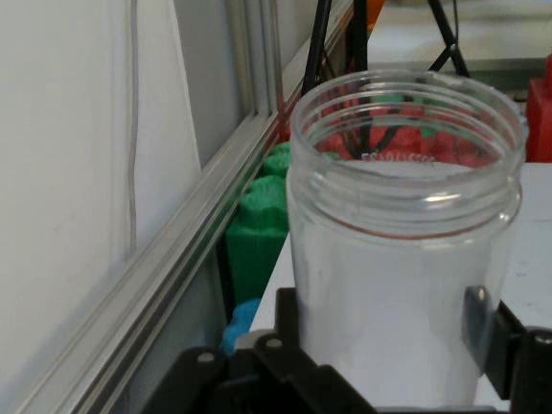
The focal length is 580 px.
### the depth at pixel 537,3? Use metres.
1.725

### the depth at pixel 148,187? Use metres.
0.780

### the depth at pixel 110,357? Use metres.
0.542

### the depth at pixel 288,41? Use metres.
1.469

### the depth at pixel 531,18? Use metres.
1.562

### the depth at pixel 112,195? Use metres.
0.703

